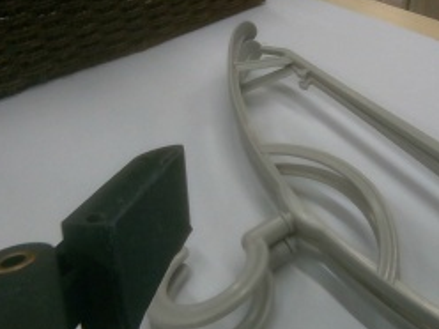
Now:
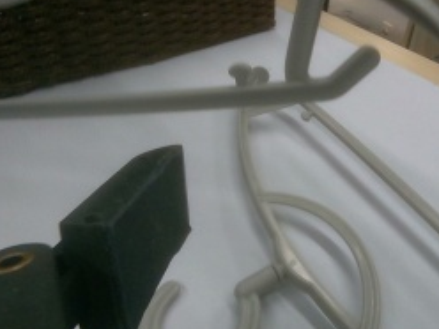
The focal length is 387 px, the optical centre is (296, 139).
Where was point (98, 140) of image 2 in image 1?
[94, 131]
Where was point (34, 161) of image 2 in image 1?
[32, 158]
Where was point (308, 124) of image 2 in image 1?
[308, 93]
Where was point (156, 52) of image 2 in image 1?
[146, 38]
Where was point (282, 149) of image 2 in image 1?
[283, 120]
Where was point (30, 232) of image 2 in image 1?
[33, 227]
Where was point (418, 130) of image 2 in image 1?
[424, 87]
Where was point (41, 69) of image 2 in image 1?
[30, 66]
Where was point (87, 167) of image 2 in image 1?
[86, 158]
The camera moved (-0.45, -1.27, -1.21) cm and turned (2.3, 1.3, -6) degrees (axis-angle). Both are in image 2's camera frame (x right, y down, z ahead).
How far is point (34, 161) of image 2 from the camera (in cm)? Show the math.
Match in image 1: (32, 158)
Lens distortion: small
Corrected for the turn = (32, 158) rotated by (-2.3, -1.3, 6) degrees = (17, 145)
Disparity in x = 17 - 34 = -17 px
Pixels from centre = 17 - 296 = -279 px
Depth = (focal length × move right - pixels from centre × move ahead) / disparity = (387 × (-0.45) - (-279) × (-1.21)) / (-17) = (-174.15 - 337.59) / (-17) = -511.74 / (-17) = 30.1 cm
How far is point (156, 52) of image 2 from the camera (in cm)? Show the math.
Match in image 1: (146, 38)
Lens distortion: small
Corrected for the turn = (146, 38) rotated by (-2.3, -1.3, 6) degrees = (148, 38)
Disparity in y = 38 - 52 = -14 px
Pixels from centre = 38 - 139 = -101 px
Depth = (focal length × move down - pixels from centre × move ahead) / disparity = (387 × (-1.27) - (-101) × (-1.21)) / (-14) = (-491.49 - 122.21) / (-14) = -613.7 / (-14) = 43.8 cm
